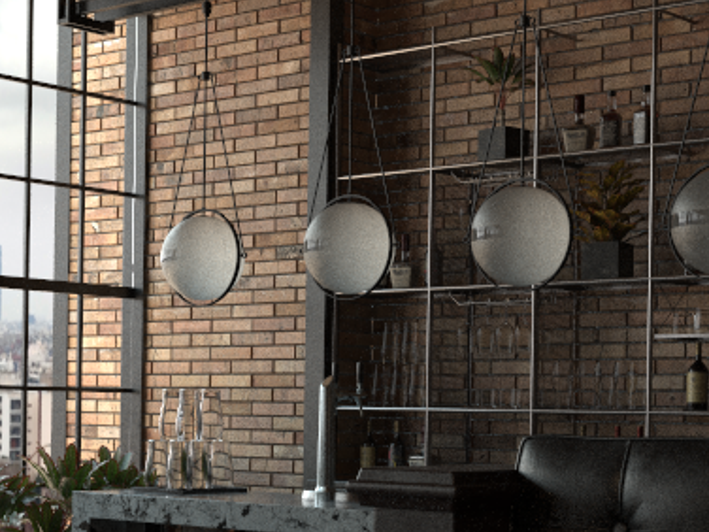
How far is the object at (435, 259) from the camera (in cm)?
810.2
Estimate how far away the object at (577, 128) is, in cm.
755.9
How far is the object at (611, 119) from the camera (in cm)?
744.8
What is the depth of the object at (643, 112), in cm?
733.3
